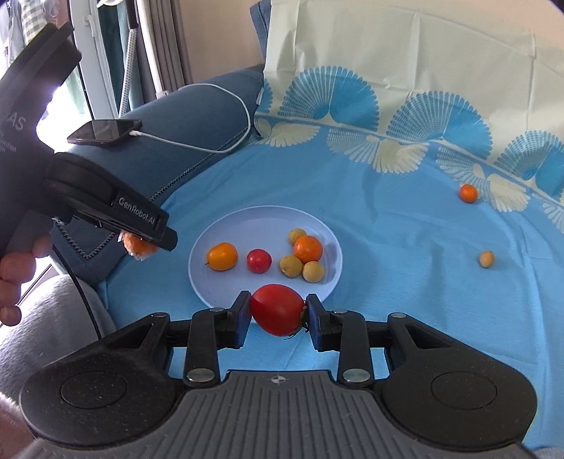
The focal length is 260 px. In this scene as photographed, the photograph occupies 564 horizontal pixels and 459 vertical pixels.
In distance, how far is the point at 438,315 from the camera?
27.6cm

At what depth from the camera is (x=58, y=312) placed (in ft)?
0.733

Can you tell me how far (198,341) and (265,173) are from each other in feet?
1.555

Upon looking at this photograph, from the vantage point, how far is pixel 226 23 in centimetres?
73.5

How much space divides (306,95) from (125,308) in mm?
628

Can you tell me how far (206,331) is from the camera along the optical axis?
0.265ft

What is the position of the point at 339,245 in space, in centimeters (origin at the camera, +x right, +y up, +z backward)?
(7.8, -1.1, -34.3)

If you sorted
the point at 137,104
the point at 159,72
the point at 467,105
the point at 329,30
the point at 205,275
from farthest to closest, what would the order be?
1. the point at 137,104
2. the point at 159,72
3. the point at 329,30
4. the point at 467,105
5. the point at 205,275

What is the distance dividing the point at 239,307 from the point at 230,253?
0.759ft

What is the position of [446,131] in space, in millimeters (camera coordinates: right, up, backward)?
(403, 255, -510)

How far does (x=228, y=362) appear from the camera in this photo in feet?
0.852

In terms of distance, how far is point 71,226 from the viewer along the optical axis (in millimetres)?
285

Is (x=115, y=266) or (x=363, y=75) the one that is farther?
(x=363, y=75)

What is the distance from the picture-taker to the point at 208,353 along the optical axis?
68 mm

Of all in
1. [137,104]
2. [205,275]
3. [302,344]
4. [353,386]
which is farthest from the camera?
[137,104]

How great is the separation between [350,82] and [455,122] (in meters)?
0.280

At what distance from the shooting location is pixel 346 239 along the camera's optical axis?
384 mm

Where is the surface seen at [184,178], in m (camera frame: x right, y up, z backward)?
(-0.186, 0.114, -0.485)

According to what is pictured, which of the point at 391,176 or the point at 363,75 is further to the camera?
the point at 363,75

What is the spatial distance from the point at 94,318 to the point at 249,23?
3.208ft

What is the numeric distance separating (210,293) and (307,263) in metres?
0.126

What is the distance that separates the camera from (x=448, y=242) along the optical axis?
0.361 m

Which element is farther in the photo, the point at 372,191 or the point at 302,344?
the point at 372,191
